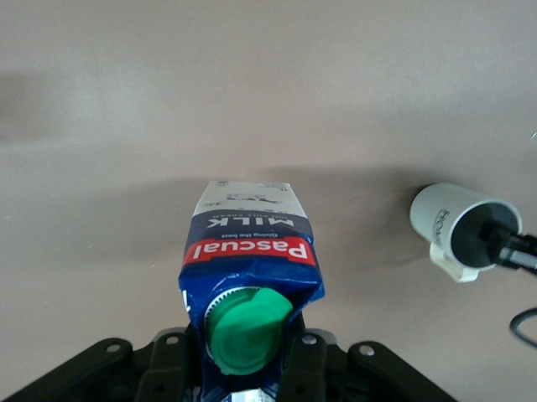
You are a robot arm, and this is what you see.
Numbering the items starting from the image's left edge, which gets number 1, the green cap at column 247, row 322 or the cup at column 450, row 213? the green cap
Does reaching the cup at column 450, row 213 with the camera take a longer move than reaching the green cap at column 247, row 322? yes
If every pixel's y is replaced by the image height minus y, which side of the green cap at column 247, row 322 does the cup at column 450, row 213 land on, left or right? right
